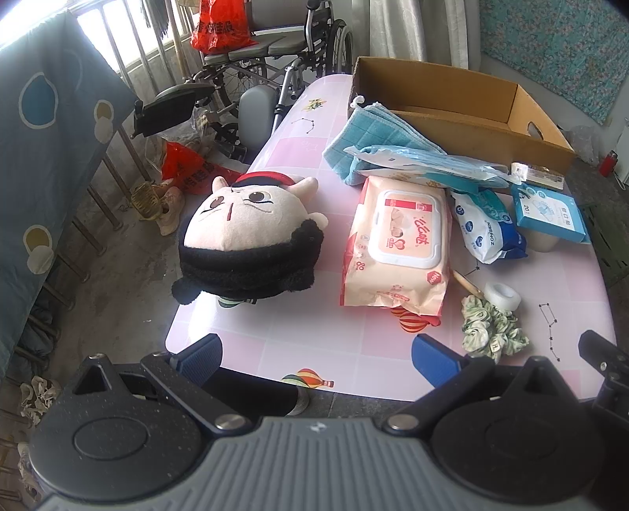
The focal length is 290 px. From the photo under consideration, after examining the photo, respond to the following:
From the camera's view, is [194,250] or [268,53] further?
[268,53]

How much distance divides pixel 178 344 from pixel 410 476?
348 mm

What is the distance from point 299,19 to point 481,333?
1.550 metres

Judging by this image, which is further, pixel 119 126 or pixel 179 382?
pixel 119 126

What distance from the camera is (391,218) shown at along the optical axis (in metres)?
0.331

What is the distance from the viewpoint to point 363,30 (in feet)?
3.250

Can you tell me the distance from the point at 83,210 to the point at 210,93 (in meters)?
0.813

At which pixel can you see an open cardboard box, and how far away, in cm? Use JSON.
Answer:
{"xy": [464, 106], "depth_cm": 54.1}

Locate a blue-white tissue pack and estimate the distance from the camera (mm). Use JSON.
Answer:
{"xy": [488, 228], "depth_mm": 312}

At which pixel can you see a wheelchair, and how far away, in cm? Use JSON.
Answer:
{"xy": [267, 71], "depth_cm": 123.2}

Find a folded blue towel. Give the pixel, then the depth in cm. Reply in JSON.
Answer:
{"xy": [370, 134], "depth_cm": 36.4}

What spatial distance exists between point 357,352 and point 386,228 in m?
0.141

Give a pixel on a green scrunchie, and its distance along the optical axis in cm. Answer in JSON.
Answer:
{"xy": [491, 330], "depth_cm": 27.1}

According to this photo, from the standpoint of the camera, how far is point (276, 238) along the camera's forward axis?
27.9 centimetres

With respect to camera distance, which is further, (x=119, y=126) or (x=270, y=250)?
(x=119, y=126)

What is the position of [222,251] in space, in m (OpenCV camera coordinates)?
(-0.089, -0.016, 0.270)

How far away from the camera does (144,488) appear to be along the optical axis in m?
0.033

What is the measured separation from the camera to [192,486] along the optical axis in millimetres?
36

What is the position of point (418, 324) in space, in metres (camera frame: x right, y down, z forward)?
(0.114, 0.063, 0.310)

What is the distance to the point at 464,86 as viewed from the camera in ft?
1.642

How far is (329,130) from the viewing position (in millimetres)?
531

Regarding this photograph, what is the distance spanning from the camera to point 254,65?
1.204m
